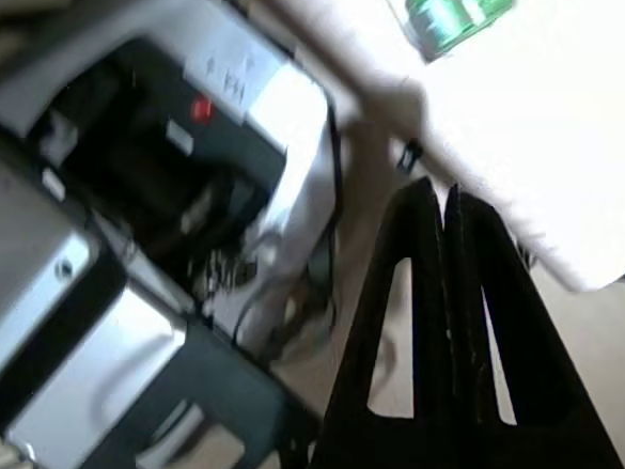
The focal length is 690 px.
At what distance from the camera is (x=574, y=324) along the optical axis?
1157 mm

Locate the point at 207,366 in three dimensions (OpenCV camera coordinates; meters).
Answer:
(-0.072, 0.091, 0.482)

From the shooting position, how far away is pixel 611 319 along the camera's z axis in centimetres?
114.0

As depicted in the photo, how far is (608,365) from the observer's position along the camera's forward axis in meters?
1.159

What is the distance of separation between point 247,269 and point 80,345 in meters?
0.470

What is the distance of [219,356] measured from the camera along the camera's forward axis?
1.581 feet

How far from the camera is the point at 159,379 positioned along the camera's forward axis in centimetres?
48.4

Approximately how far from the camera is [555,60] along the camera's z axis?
385 mm

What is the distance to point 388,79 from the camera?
0.395m

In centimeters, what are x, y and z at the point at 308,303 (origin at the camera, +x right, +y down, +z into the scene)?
(-0.6, 9.8, 97.7)

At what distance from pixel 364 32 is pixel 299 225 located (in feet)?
1.829

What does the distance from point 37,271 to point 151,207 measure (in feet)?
1.622

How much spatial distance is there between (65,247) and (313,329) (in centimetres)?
58.3

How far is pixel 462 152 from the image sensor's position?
0.397 meters

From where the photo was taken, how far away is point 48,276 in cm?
47.5

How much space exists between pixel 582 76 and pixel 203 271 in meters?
0.689

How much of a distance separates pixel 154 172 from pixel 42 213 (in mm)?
481

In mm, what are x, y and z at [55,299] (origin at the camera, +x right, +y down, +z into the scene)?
(-175, 44, 484)
